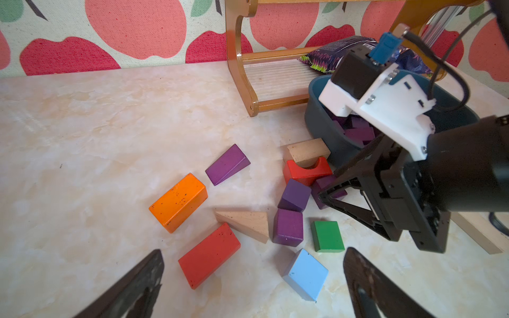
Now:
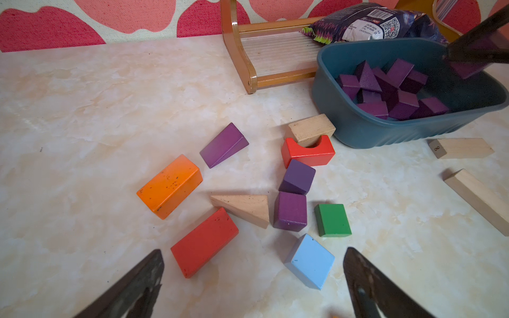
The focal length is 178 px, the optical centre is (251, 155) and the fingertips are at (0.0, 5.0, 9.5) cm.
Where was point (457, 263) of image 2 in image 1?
[444, 279]
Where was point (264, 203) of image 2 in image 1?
[264, 219]
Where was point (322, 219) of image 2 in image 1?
[317, 235]
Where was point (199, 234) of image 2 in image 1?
[205, 248]
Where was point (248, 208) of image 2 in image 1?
[250, 224]
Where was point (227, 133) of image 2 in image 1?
[231, 153]
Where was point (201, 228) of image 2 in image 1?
[206, 242]
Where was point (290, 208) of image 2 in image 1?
[288, 225]
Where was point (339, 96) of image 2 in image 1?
[326, 122]
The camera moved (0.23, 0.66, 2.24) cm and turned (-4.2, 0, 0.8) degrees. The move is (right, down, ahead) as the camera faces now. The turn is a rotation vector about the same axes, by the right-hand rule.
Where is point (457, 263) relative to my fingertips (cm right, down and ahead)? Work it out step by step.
In image 1: (444, 279)
Lens distortion: small
Corrected for the turn = (444, 279) rotated by (4.2, 0, -0.8) degrees = (437, 258)
Parallax in x = 437 - 457 = -20 px
Pixels from centre = 437 - 251 = 186 px
Depth = (focal length * move right - pixels from centre * move ahead) / parallax = (178 * 0.23 - 186 * 2.24) / (-20) = (40.94 - 416.64) / (-20) = -375.7 / (-20) = 18.8 cm
Right of the camera ≈ 21.8 cm
Down from the camera ≈ 10.7 cm
From the fingertips = (right, down, depth) - fingertips = (21.8, 10.7, 18.8) - (0.0, 5.0, 9.5) = (21.8, 5.7, 9.3) cm
Would the fingertips close on that exact spot? no
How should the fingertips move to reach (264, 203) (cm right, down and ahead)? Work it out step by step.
In image 1: (264, 219)
Lens distortion: small
Corrected for the turn = (264, 219) rotated by (4.2, 0, -0.8) degrees = (264, 204)
Parallax in y = 204 - 203 = 1 px, too small to triangulate
Depth by eye ≈ 18.0 cm
Right of the camera ≈ 1.3 cm
Down from the camera ≈ 4.6 cm
From the fingertips = (right, down, depth) - fingertips = (1.3, 4.6, 18.0) - (0.0, 5.0, 9.5) = (1.3, -0.4, 8.5) cm
Would the fingertips close on that exact spot? no
